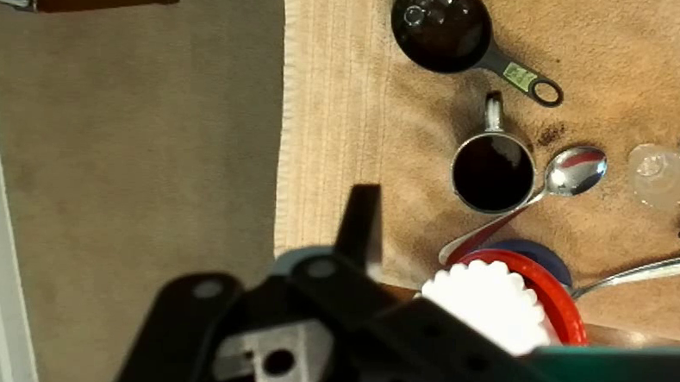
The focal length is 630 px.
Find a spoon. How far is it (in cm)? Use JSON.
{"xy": [576, 170], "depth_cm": 58.8}
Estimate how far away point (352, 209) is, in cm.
14.0
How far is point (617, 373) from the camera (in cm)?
9.1
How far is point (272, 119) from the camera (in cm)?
148.4
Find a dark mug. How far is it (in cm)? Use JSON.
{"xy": [491, 163], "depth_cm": 55.1}
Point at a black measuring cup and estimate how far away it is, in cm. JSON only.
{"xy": [442, 25], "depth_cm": 58.5}
